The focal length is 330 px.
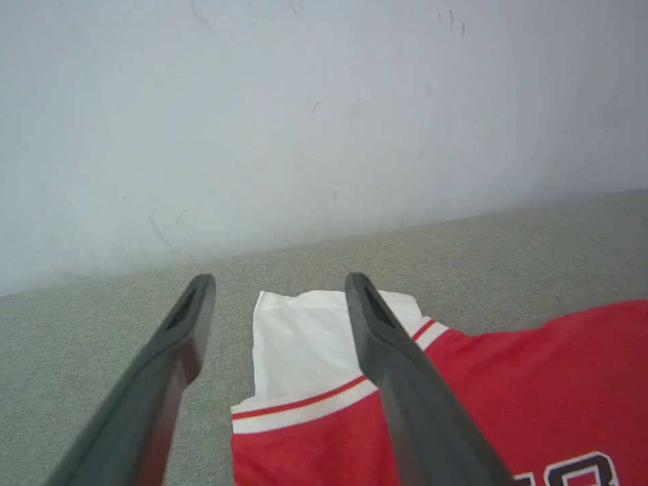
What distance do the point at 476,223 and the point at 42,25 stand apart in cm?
52.6

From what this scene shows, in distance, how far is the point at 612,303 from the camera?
301 millimetres

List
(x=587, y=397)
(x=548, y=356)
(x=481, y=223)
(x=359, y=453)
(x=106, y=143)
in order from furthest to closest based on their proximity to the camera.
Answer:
(x=481, y=223)
(x=106, y=143)
(x=548, y=356)
(x=587, y=397)
(x=359, y=453)

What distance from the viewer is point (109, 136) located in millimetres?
372

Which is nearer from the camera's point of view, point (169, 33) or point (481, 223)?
point (169, 33)

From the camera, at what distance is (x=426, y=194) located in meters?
0.54

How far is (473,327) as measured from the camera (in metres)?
0.28

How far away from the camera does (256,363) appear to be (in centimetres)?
25.3

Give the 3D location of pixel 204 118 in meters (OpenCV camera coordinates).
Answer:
(-0.143, -0.150, 0.387)

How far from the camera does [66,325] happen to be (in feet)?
0.98

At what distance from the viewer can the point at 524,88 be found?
46.6cm

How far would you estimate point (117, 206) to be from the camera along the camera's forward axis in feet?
1.41

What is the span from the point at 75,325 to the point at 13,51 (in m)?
0.29

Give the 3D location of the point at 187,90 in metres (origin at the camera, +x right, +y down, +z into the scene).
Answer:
(-0.156, -0.175, 0.364)

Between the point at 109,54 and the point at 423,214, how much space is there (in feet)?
1.58

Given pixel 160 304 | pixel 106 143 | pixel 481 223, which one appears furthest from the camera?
pixel 481 223

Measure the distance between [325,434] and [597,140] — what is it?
62.4 centimetres

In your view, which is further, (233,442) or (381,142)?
(381,142)

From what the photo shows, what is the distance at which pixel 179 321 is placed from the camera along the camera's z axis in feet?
0.27

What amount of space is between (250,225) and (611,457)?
0.43 m

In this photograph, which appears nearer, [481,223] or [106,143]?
[106,143]

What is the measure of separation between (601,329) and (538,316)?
0.140ft

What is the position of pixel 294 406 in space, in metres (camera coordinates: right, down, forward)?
(-0.020, 0.109, 0.224)
